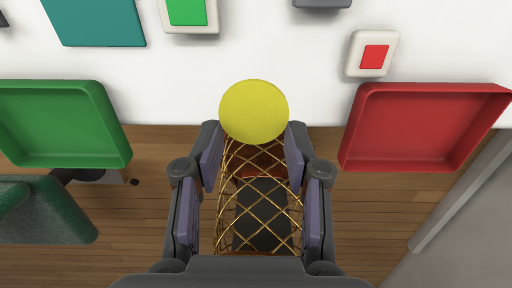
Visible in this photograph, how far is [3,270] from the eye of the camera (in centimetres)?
256.7

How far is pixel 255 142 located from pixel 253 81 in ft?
0.144

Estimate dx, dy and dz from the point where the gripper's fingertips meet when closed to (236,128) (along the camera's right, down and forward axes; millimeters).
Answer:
(-11, -12, 4)

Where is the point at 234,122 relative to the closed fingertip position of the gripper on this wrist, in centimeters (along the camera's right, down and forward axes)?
(-1.3, -1.6, 0.1)

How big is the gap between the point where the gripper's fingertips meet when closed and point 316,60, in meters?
0.149

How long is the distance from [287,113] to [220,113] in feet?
0.142

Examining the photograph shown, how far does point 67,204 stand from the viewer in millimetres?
1011

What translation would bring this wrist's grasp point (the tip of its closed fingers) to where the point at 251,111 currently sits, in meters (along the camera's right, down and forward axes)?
(-0.001, -0.022, -0.004)

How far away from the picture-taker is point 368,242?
2061 mm

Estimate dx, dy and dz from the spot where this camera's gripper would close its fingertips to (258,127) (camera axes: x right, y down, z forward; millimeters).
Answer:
(3, -13, 3)

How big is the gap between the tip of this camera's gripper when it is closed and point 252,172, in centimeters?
112.4

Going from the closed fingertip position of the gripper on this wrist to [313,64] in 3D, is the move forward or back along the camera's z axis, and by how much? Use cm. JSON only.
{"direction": "forward", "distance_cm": 9.6}

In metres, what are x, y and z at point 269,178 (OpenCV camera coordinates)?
(0.079, 0.202, 1.216)

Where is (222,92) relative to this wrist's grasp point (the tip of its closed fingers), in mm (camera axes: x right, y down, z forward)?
(-39, -65, 117)

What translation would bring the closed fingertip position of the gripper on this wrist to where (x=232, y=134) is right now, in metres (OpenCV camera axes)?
(-0.015, -0.008, 0.007)

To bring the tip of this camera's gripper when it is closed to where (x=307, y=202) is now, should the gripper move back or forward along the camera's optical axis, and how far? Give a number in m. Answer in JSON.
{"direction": "back", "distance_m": 0.047}

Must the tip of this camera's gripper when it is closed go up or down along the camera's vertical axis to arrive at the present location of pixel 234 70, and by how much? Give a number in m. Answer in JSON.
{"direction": "up", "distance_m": 0.086}

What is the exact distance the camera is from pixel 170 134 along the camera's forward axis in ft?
4.391

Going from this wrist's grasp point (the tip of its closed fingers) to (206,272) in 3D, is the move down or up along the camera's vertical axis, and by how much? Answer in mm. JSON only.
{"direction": "down", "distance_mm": 32}

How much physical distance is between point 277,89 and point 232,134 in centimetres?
4.4
